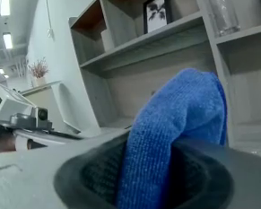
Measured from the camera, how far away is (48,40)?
1583 millimetres

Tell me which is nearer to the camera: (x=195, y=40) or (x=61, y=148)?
(x=61, y=148)

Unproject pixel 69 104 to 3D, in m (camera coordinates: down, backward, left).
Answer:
(0.023, -1.643, 0.744)

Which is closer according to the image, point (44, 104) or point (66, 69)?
point (44, 104)

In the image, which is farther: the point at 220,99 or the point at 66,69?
the point at 66,69

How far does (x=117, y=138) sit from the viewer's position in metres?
0.101

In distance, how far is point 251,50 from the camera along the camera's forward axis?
261mm

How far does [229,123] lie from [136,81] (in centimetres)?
42.7

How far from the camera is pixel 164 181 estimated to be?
0.088 metres

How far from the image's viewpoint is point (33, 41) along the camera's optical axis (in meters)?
2.427

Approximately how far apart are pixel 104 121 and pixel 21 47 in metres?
4.920

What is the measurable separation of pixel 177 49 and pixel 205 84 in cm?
36.3

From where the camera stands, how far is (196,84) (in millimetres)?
90

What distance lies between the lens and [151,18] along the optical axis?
39.3cm

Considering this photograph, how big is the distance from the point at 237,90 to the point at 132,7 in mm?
500

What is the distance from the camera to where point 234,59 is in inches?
12.02

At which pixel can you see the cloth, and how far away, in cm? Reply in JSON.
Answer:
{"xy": [178, 104], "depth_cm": 8.3}

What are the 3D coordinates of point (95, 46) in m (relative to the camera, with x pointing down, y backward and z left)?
(-0.321, -0.712, 0.207)
